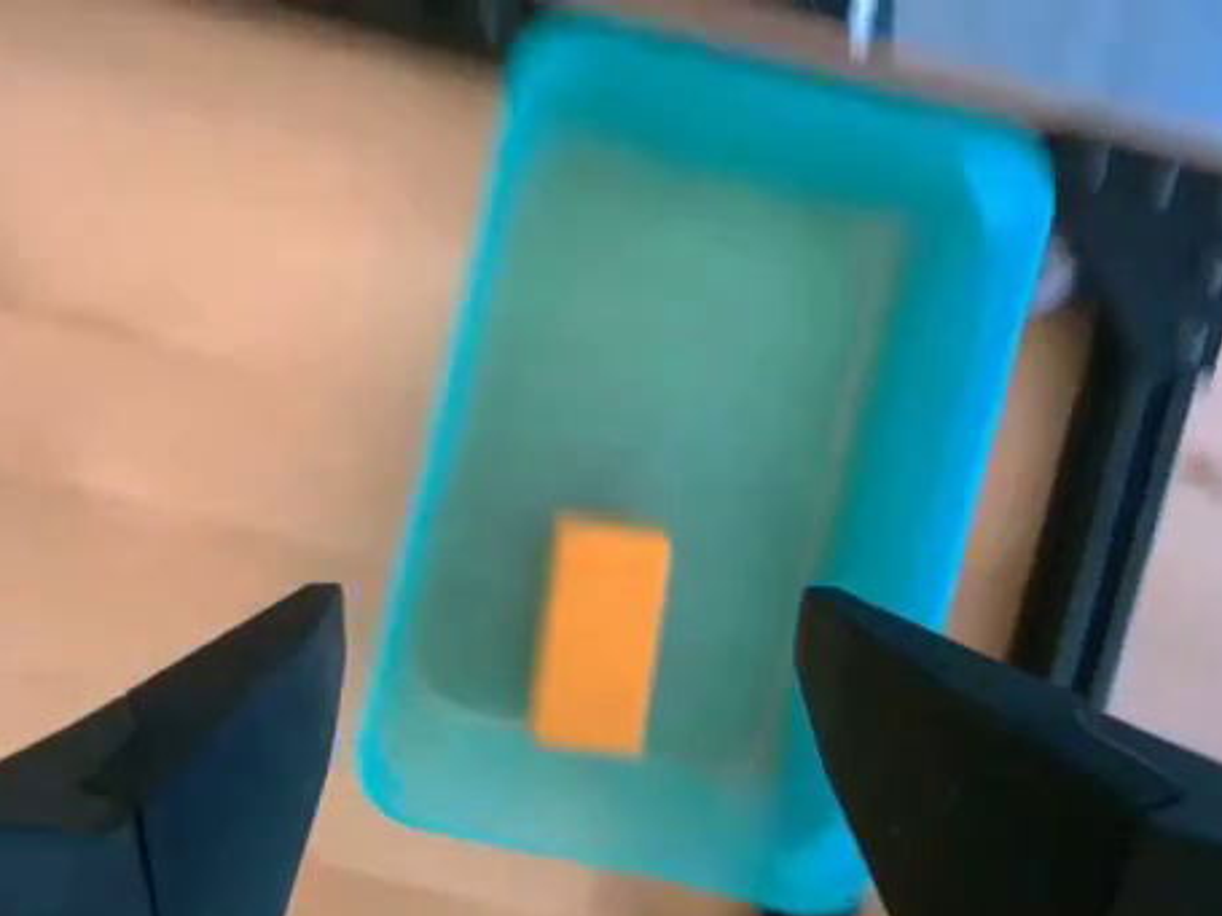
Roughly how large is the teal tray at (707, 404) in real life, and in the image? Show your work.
Physical size ≈ 23.4 cm
Edge pixels: (609, 869), (798, 71)
Size in pixels = √((798 − 609)² + (869 − 71)²) = 820 px
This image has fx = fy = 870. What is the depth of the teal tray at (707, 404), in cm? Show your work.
Depth = focal length × physical size / size in pixels = 870 × 23.4 / 820 = 24.8 cm
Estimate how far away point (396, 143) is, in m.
0.255
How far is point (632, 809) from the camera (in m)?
0.269
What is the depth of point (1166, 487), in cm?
24.6
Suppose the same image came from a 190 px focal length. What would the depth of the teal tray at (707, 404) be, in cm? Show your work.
Depth = focal length × physical size / size in pixels = 190 × 23.4 / 820 = 5.4 cm
